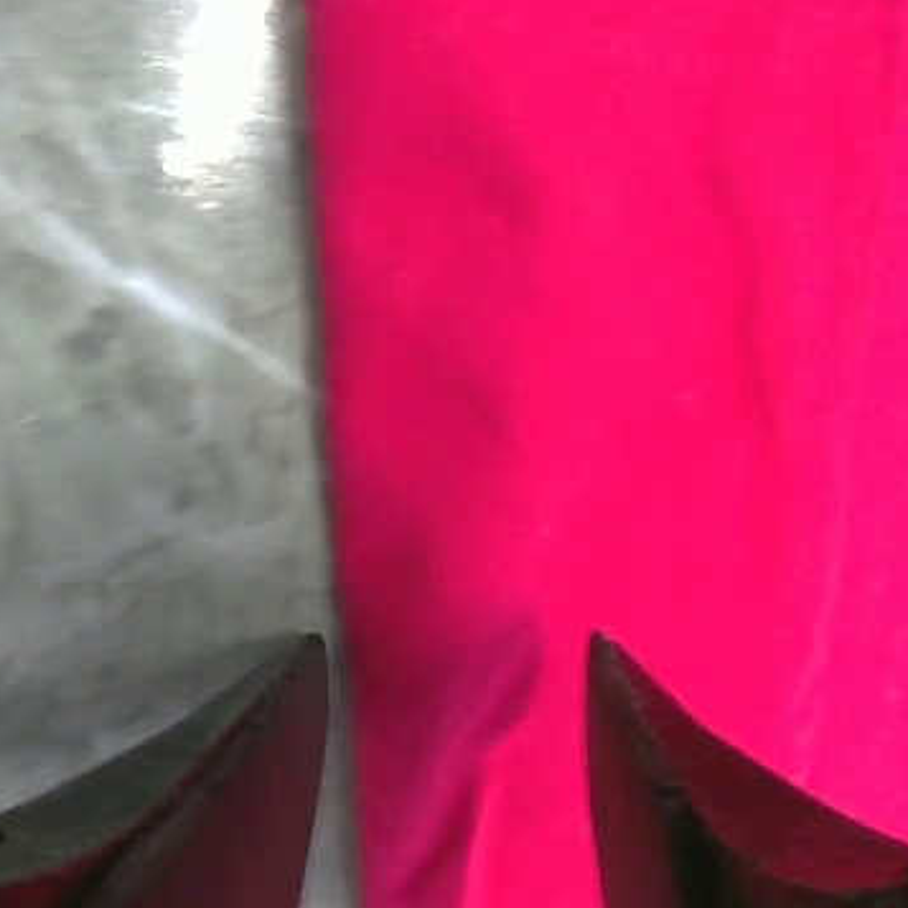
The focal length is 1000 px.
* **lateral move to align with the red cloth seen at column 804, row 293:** 2.3 inches to the right
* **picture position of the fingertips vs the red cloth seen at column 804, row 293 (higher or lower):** lower
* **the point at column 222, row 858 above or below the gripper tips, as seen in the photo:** below
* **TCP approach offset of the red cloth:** 2.2 inches
